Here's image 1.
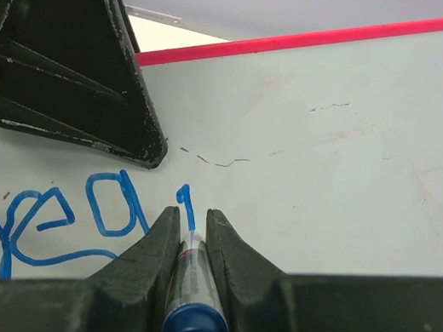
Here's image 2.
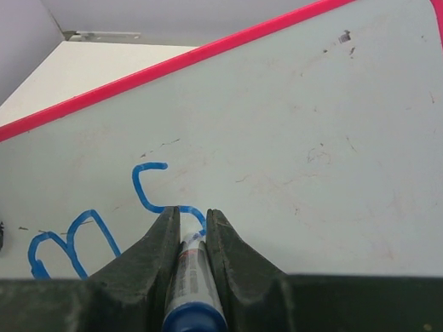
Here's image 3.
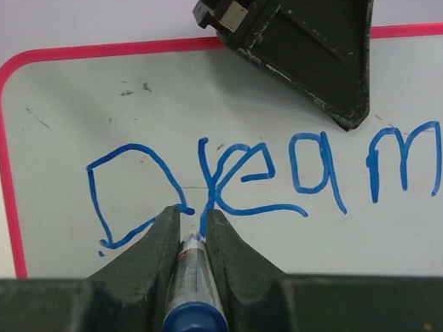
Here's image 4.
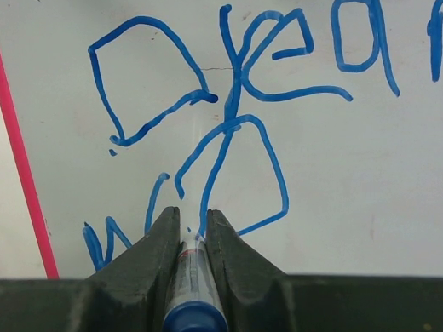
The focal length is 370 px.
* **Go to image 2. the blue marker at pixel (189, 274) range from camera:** 0.09 m
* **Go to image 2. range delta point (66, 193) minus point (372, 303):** 0.13 m
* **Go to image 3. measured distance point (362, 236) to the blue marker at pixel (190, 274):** 0.13 m
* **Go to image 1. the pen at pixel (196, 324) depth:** 0.07 m
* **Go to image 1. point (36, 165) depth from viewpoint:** 0.16 m
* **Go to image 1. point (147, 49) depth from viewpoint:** 0.67 m
